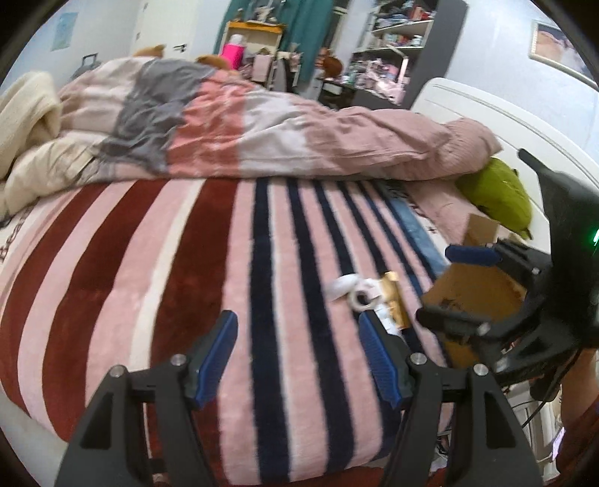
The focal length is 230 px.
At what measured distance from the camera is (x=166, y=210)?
33.4cm

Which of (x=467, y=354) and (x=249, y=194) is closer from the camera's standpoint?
(x=467, y=354)

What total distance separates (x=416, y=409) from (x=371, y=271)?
33.1 cm

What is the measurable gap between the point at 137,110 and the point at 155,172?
18.8 centimetres

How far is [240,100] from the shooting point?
0.43 metres

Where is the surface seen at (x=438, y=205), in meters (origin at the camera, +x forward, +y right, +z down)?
(0.572, 0.408, -0.139)

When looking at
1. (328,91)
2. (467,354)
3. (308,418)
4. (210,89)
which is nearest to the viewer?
(308,418)

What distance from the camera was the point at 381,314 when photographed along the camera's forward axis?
29.6cm

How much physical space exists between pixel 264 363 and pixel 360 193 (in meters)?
0.50

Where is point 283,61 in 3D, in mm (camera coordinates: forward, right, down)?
(1403, -121, -1579)

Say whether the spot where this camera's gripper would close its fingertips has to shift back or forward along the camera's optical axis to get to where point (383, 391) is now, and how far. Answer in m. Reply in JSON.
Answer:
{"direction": "back", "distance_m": 0.057}

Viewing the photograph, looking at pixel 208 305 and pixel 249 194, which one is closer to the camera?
pixel 208 305

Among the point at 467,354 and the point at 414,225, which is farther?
the point at 414,225

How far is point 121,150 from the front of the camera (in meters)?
0.34

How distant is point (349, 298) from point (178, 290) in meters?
0.23

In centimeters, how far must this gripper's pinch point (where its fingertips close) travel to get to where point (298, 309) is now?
15.3

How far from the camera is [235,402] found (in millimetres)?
178

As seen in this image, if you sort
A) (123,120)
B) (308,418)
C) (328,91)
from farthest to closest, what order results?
1. (328,91)
2. (123,120)
3. (308,418)

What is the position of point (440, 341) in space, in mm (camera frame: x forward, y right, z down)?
(293, 224, 139)

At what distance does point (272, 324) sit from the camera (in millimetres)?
254

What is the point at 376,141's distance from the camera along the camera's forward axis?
1.671 ft

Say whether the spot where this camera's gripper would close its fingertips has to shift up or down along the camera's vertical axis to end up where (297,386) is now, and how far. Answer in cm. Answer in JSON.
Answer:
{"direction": "down", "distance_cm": 10.2}

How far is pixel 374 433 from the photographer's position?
0.18 meters

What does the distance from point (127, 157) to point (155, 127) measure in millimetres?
90

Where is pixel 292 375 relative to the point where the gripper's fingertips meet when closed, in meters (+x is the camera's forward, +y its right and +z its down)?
(0.085, -0.006, 0.093)

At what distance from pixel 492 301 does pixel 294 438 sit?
275 mm

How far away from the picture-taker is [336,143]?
1.613 ft
